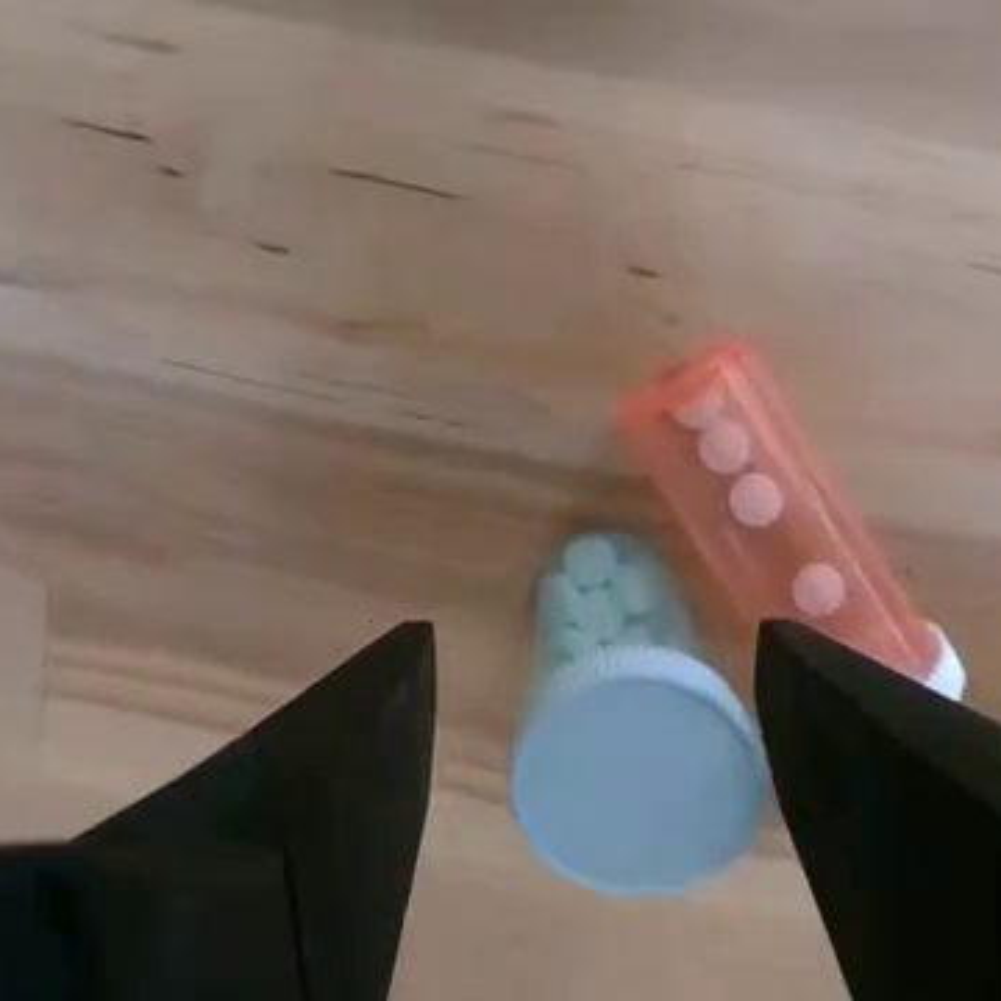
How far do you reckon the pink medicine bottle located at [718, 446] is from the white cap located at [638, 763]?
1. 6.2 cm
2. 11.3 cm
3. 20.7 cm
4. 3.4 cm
1. 6.2 cm
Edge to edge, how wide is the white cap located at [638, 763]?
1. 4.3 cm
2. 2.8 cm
2. 2.8 cm
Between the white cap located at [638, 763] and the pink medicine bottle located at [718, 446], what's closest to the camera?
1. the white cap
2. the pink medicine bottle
1. the white cap
